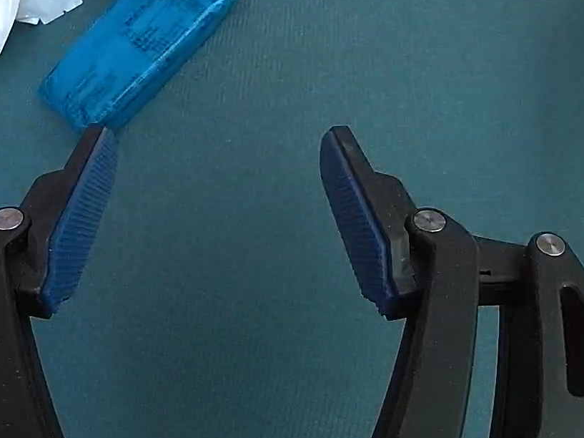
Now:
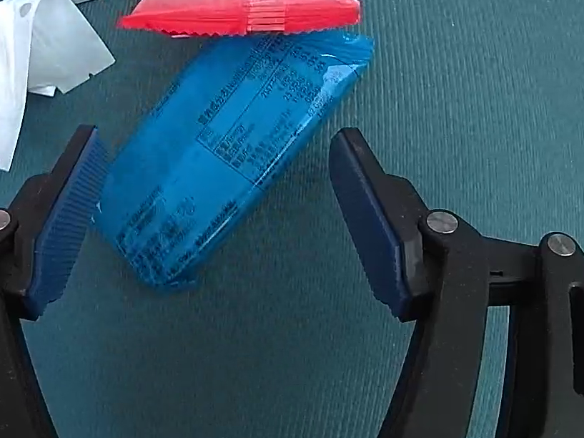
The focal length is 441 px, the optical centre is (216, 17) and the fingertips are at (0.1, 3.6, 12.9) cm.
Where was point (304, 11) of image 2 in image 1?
out of view
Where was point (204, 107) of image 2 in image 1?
[128, 16]
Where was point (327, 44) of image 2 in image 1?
out of view
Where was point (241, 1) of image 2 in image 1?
out of view
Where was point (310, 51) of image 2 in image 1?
out of view
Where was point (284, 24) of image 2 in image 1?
out of view
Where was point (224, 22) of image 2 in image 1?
out of view
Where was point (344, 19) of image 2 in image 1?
out of view
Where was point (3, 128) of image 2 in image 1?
out of view
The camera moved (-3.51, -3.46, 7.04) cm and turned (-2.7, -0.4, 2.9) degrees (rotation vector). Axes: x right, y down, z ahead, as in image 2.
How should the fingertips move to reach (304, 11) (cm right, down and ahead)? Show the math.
Match in image 1: out of view, so can't triangulate
Depth by eye ≈ 11.4 cm
Right of the camera = (x - centre x) × depth / focal length = (304 - 216) × 11.4 / 441 = 2.3 cm
Down from the camera = (y - centre y) × depth / focal length = (11 - 17) × 11.4 / 441 = -0.2 cm
Offset = (right, down, depth) - fingertips = (2.3, -0.2, 11.4) - (0.1, 3.6, 12.9) = (2.2, -3.8, -1.5) cm
Between the fingers? no
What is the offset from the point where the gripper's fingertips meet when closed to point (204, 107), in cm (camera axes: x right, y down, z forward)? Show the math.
Match in image 1: (128, 16)
Lens distortion: small
Corrected for the turn = (128, 16) rotated by (2.7, 0.4, -2.9) degrees = (131, 0)
Disparity in y = 0 - 107 = -107 px
Pixels from centre = 0 - 17 = -17 px
Depth = (focal length × move down - pixels from centre × move ahead) / disparity = (441 × (-3.46) - (-17) × 7.04) / (-107) = (-1525.86 - (-119.68)) / (-107) = -1406.18 / (-107) = 13.1 cm
Right of the camera = (x - centre x) × depth / focal length = (204 - 216) × 13.1 / 441 = -0.4 cm
Down from the camera = (y - centre y) × depth / focal length = (107 - 17) × 13.1 / 441 = 2.7 cm
Offset = (right, down, depth) - fingertips = (-0.4, 2.7, 13.1) - (0.1, 3.6, 12.9) = (-0.5, -0.9, 0.2) cm
Between the fingers? maybe
